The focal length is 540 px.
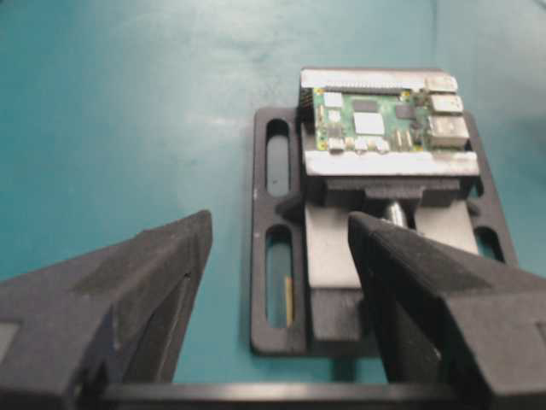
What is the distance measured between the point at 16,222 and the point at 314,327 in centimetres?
20.9

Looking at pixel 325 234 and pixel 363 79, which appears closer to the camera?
pixel 325 234

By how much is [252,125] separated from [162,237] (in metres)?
0.306

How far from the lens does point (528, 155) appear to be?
40.5 centimetres

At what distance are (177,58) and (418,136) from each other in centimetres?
22.7

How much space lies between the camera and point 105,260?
10.2 centimetres

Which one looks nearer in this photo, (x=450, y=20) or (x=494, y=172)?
(x=494, y=172)

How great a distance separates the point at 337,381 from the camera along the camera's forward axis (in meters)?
0.304

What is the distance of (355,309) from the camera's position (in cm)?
29.7

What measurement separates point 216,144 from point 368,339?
18.9 cm

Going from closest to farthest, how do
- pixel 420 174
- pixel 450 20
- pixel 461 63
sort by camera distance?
pixel 420 174
pixel 461 63
pixel 450 20

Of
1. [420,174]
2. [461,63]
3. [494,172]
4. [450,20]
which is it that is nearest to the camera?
[420,174]

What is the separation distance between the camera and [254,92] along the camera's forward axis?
441 millimetres

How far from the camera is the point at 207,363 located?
306 mm

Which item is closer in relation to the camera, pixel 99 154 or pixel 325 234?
pixel 325 234

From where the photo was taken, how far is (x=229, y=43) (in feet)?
1.568

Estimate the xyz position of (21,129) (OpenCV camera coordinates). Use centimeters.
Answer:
(-18.2, -5.4, 40.9)

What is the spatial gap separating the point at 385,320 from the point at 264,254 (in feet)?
0.689

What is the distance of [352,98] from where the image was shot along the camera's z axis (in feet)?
1.170

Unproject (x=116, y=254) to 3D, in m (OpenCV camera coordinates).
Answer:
(-0.029, 0.010, 0.107)

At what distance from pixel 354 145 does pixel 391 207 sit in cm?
4.4

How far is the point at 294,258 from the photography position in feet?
1.113

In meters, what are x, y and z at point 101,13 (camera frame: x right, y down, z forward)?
(-0.149, -0.173, 0.499)
